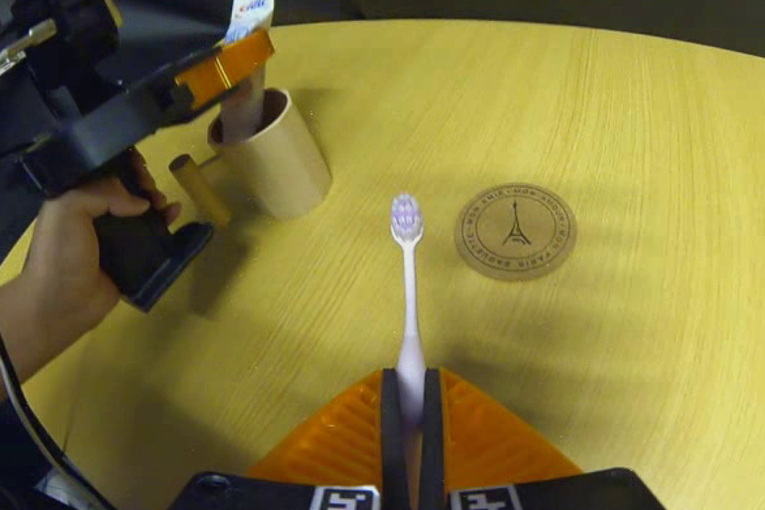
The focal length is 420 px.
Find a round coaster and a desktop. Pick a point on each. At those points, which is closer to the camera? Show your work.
Round coaster: at (516, 231), depth ≈ 30.8 cm
Desktop: at (666, 236), depth ≈ 26.6 cm
Compare the depths: 26.6 < 30.8
Closer to the camera: desktop
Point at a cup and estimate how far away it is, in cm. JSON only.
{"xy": [273, 155], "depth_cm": 32.6}
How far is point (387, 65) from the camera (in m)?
0.51
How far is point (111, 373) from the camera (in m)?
0.30
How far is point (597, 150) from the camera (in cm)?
34.3
